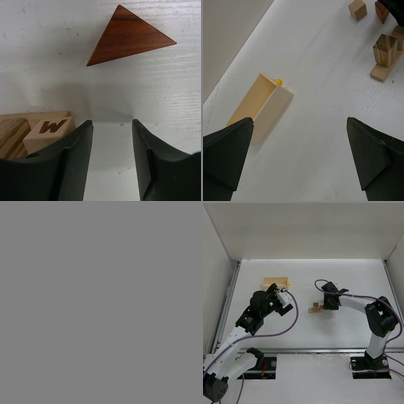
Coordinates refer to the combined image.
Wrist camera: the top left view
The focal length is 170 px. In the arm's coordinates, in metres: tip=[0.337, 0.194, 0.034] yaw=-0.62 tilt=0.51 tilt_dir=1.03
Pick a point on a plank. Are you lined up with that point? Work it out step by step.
Plank: at (2, 135)
Going straight down, the gripper lands at: (112, 119)
Gap right in the image ≈ -0.075 m
Gap up in the image ≈ 0.008 m (as if seen from straight overhead; perspective puts the point's pixel below the landing spot)
Image right, in the arm's axes = (cos(yaw), sin(yaw)) = (cos(-0.62), sin(-0.62)) = (0.814, -0.581)
Image up, in the arm's axes = (-sin(yaw), cos(yaw)) = (0.581, 0.814)
Move = gap right × image right + gap up × image up = -0.075 × (0.814, -0.581) + 0.008 × (0.581, 0.814) = (-0.056, 0.050) m
Goal = tip + move = (0.337, 0.194) + (-0.056, 0.050) = (0.281, 0.244) m
Distance to move = √((-0.056)² + 0.050²) = 0.075 m
Lined up (within 0.02 m)? 0.075 ≥ 0.02, so no
